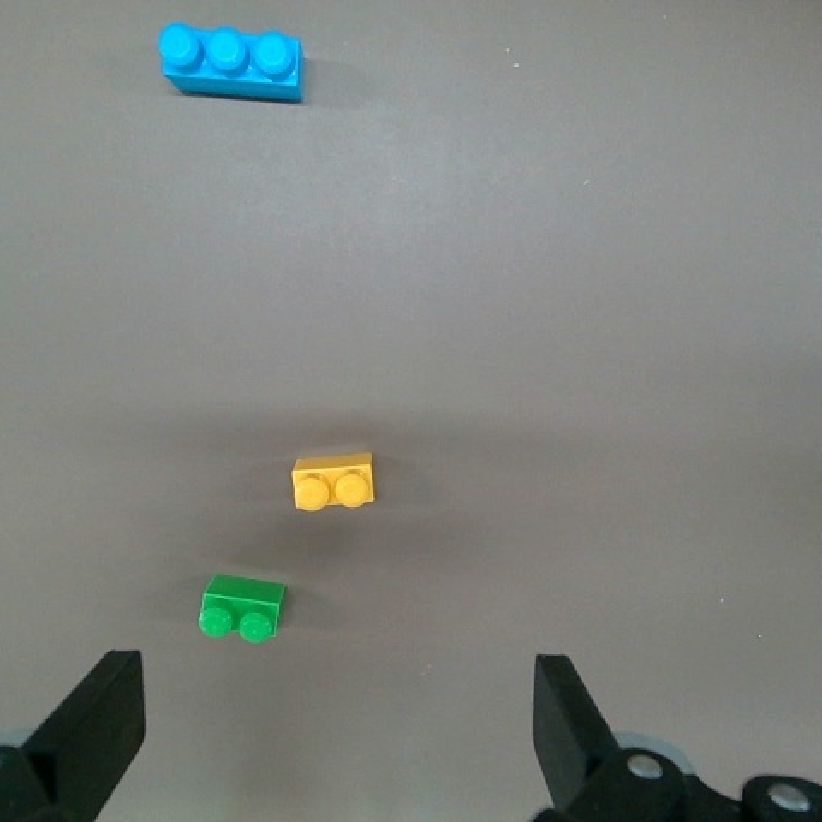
left/right shift for the green brick at (238, 603) ... left: 10.7 cm
left/right shift for the blue three-stud brick at (225, 60) ... left: 9.7 cm
left/right shift for the yellow block ... left: 3.3 cm
gripper-frame up/down to the blue three-stud brick at (225, 60) ... up: 27.8 cm
jaw tips to the yellow block forward along the tool axis ... 34.8 cm
